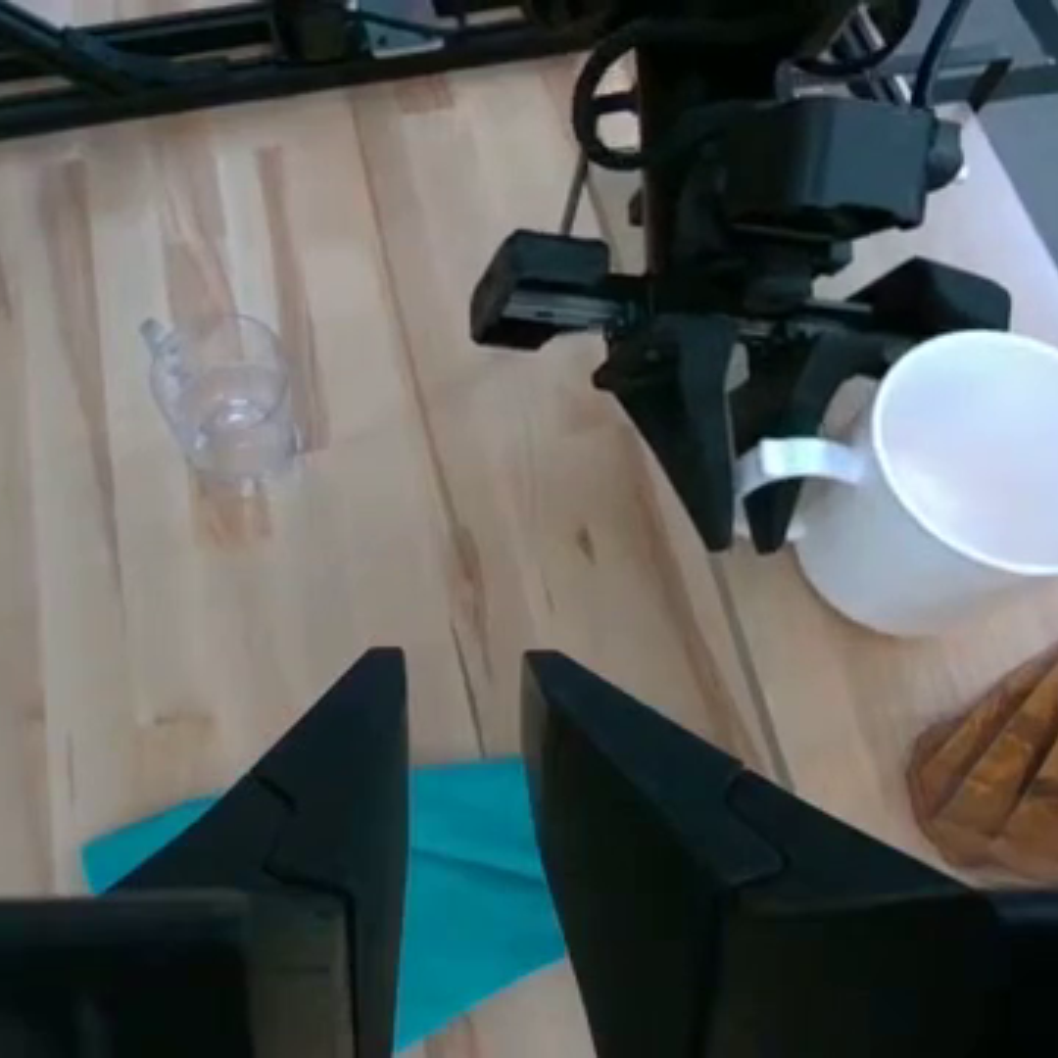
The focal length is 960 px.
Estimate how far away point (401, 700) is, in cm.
9.2
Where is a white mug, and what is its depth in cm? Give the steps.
Pixel: (983, 489)
Edges: (888, 374), (1018, 584)
Span in the image = √((1018 - 888)² + (584 - 374)²) = 247 px
Real span ≈ 7.4 cm
Distance from the camera = focal length × real span / span in the image = 960 × 7.4 / 247 = 28.8 cm
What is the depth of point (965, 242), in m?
0.450
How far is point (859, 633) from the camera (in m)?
0.366
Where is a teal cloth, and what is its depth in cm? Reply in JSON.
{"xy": [480, 938], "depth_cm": 45.1}
